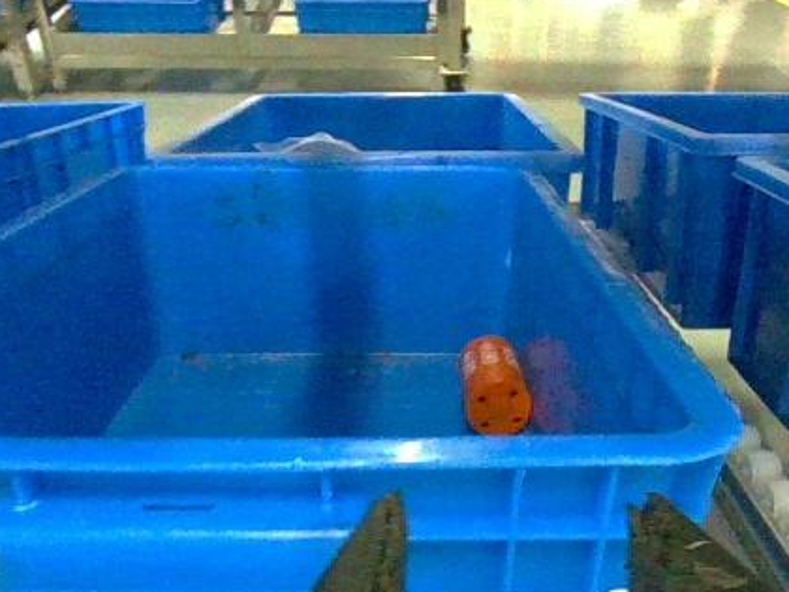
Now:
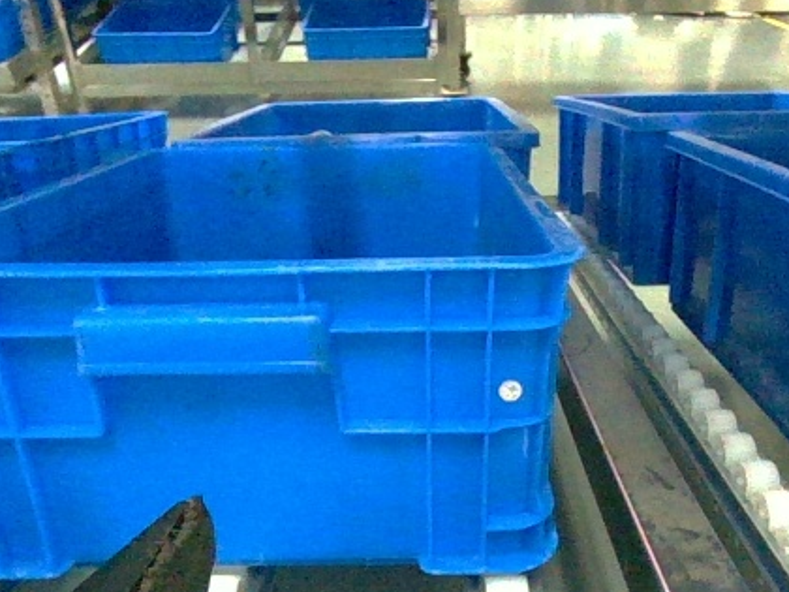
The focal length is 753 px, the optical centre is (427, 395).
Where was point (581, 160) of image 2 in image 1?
[612, 167]
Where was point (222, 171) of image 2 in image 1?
[207, 194]
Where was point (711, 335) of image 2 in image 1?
[787, 408]
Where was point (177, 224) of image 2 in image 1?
[153, 254]
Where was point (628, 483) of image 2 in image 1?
out of view
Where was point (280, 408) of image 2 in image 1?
out of view
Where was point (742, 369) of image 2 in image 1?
out of view
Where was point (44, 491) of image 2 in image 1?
out of view
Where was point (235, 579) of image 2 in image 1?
out of view
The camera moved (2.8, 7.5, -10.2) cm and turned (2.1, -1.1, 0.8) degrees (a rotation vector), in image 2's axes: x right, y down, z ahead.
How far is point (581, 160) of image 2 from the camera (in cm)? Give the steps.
In image 1: (612, 167)
Lens distortion: small
Corrected for the turn = (612, 167) rotated by (-2.1, 1.1, -0.8) degrees = (622, 193)
Parallax in x = 622 - 581 = 41 px
Pixels from centre = 622 - 427 = 195 px
Depth = (focal length · move right - pixels from centre · move ahead) / parallax = (753 · 2.8 - 195 · (-10.2)) / 41 = (2108.4 - (-1989)) / 41 = 4097.4 / 41 = 99.9 cm
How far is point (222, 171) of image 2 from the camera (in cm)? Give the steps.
In image 1: (207, 194)
Lens distortion: small
Corrected for the turn = (207, 194) rotated by (-2.1, 1.1, -0.8) degrees = (222, 227)
Parallax in y = 227 - 171 = 56 px
Pixels from centre = 227 - 395 = -168 px
Depth = (focal length · move down - pixels from centre · move ahead) / parallax = (753 · 7.5 - (-168) · (-10.2)) / 56 = (5647.5 - 1713.6) / 56 = 3933.9 / 56 = 70.2 cm
